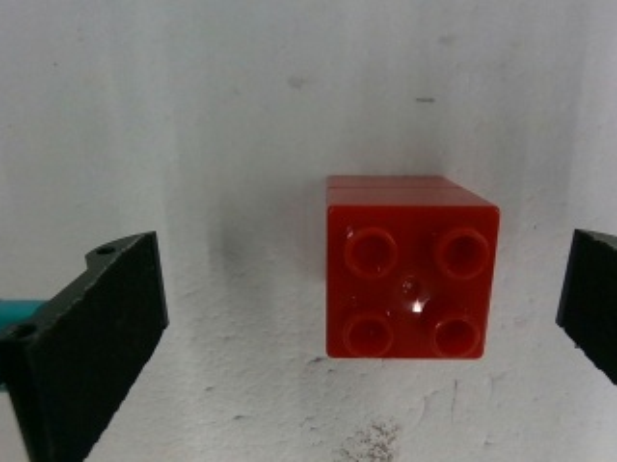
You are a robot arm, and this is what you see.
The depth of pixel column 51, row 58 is 10.9 cm.
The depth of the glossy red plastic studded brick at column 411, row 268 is 7.6 cm.
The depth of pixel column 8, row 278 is 12.6 cm.
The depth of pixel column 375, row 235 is 7.3 cm.
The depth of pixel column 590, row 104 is 10.6 cm.
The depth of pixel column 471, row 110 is 10.8 cm.
